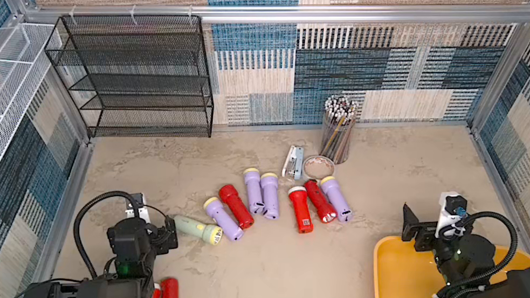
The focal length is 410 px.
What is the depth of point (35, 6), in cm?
93.6
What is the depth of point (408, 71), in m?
1.13
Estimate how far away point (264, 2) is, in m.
0.96
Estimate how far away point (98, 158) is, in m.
1.18
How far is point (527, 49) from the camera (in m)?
1.02
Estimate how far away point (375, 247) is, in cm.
89.7
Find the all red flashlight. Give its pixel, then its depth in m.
(227, 193), 1.049 m
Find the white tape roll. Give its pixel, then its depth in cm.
(316, 166), 112.8 cm
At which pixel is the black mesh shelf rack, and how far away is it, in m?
(127, 75), 1.113 m
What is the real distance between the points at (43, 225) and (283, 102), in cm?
72.7
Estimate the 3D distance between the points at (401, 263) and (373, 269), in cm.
12.7
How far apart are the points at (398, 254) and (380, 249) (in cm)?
7.2
